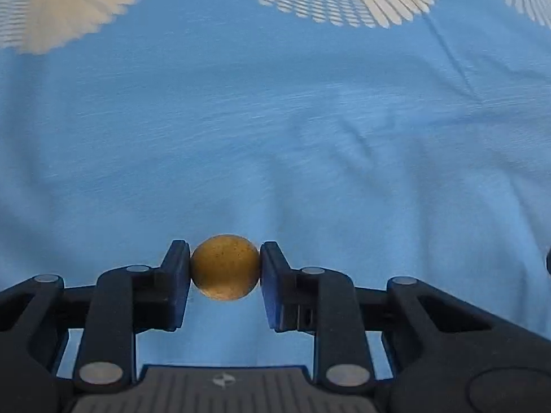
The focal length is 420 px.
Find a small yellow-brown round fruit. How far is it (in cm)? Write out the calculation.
Location: (225, 267)
Endpoints: (225, 234), (225, 301)
Size in the image = 301 - 234 = 67 px
Real size: about 2.1 cm
Distance = focal length * real size / size in the image = 420 * 2.1 / 67 = 13.2 cm
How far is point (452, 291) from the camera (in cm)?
21.5
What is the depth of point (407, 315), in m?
0.08
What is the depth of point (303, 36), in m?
0.31
